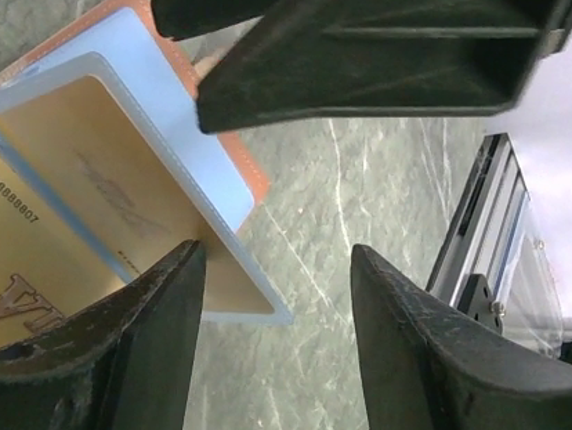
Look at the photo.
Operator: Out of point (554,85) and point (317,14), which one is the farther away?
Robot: Point (554,85)
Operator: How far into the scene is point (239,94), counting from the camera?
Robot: 120 mm
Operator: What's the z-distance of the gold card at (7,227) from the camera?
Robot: 149 mm
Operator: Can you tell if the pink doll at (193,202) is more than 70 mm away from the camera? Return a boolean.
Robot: I'd need a view that shows the pink doll, and this one doesn't.
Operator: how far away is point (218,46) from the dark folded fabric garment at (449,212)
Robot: I can't see the dark folded fabric garment here.
